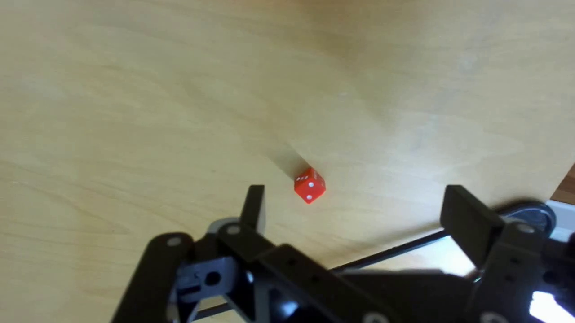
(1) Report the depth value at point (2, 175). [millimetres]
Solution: 232mm from the camera.
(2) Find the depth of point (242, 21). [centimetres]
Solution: I'd estimate 18cm.
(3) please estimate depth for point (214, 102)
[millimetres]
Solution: 205mm from the camera.
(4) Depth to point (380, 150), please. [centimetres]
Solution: That's 22cm.
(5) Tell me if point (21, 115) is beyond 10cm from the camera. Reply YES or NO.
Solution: YES
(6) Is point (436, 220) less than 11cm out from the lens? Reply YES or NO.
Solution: NO
